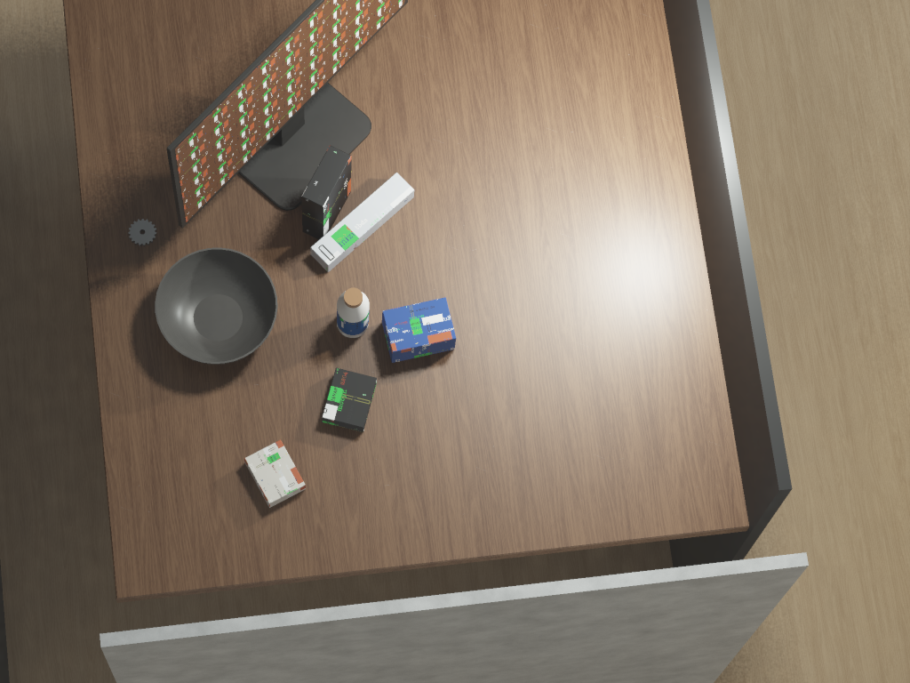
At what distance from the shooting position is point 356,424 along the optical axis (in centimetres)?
414.1

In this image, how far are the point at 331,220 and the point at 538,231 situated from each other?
1.128ft

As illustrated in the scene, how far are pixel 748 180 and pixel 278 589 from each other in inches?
49.75

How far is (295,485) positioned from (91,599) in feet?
3.088

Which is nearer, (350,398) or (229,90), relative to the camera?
(229,90)

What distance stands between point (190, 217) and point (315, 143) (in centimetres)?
29.2

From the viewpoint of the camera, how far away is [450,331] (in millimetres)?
4163

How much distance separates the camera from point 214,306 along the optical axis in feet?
13.835

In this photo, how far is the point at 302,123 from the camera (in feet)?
14.114

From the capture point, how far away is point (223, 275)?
421.9 centimetres

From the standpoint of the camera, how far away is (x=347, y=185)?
422.5 cm

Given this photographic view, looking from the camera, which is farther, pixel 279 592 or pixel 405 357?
pixel 279 592

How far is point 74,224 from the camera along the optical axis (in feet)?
16.814

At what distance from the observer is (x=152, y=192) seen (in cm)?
427.6

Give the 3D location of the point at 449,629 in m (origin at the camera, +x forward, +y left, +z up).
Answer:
(3.944, 0.009, -0.440)

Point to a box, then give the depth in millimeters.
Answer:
[275, 473], 4112 millimeters

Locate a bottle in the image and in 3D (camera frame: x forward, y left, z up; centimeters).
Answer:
(353, 313), at (411.5, 16.2, 4.5)

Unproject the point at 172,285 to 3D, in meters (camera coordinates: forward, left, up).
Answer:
(4.189, 0.459, 0.090)

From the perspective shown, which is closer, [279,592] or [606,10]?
[606,10]
